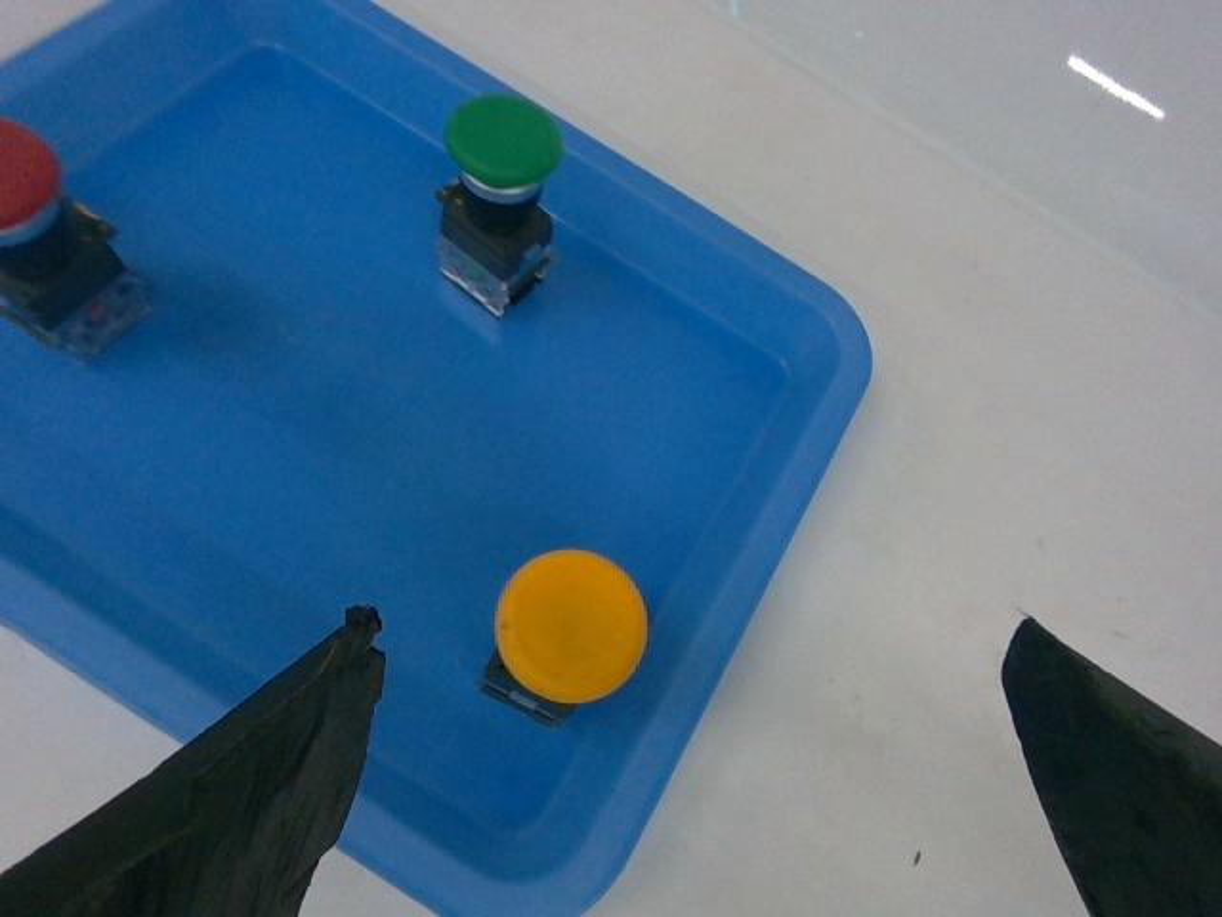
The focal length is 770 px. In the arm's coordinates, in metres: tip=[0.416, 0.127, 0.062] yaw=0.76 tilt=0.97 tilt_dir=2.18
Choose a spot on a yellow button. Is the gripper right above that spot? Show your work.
Yellow button: at (569, 612)
Spot straight below the gripper: (549, 749)
Error right in the image ≈ -0.006 m (measured in the arm's xy plane; from this camera angle, the point appears right of the landing spot)
Error up in the image ≈ 0.026 m
Image right, in the arm's axes = (cos(yaw), sin(yaw)) = (cos(0.76), sin(0.76)) = (0.725, 0.689)
Image up, in the arm's axes = (-sin(yaw), cos(yaw)) = (-0.689, 0.725)
Move = error right × image right + error up × image up = -0.006 × (0.725, 0.689) + 0.026 × (-0.689, 0.725) = (-0.022, 0.015) m
Target = tip + move = (0.416, 0.127) + (-0.022, 0.015) = (0.394, 0.142) m
Distance to move = √((-0.022)² + 0.015²) = 0.027 m
Lined up (within 0.02 m)? 0.027 ≥ 0.02, so no
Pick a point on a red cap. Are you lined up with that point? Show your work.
Red cap: at (27, 170)
Spot straight below the gripper: (549, 749)
Error right in the image ≈ -0.158 m
Error up in the image ≈ 0.135 m
Image right, in the arm's axes = (cos(yaw), sin(yaw)) = (cos(0.76), sin(0.76)) = (0.725, 0.689)
Image up, in the arm's axes = (-sin(yaw), cos(yaw)) = (-0.689, 0.725)
Move = error right × image right + error up × image up = -0.158 × (0.725, 0.689) + 0.135 × (-0.689, 0.725) = (-0.208, -0.011) m
Target = tip + move = (0.416, 0.127) + (-0.208, -0.011) = (0.208, 0.116) m
Distance to move = √((-0.208)² + (-0.011)²) = 0.208 m
Lined up (within 0.02 m)? 0.208 ≥ 0.02, so no
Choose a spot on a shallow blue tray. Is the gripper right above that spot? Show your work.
Shallow blue tray: at (319, 434)
Spot straight below the gripper: (549, 749)
Error right in the image ≈ -0.087 m
Error up in the image ≈ 0.101 m
Image right, in the arm's axes = (cos(yaw), sin(yaw)) = (cos(0.76), sin(0.76)) = (0.725, 0.689)
Image up, in the arm's axes = (-sin(yaw), cos(yaw)) = (-0.689, 0.725)
Move = error right × image right + error up × image up = -0.087 × (0.725, 0.689) + 0.101 × (-0.689, 0.725) = (-0.133, 0.013) m
Target = tip + move = (0.416, 0.127) + (-0.133, 0.013) = (0.283, 0.140) m
Distance to move = √((-0.133)² + 0.013²) = 0.134 m
Lined up (within 0.02 m)? 0.134 ≥ 0.02, so no
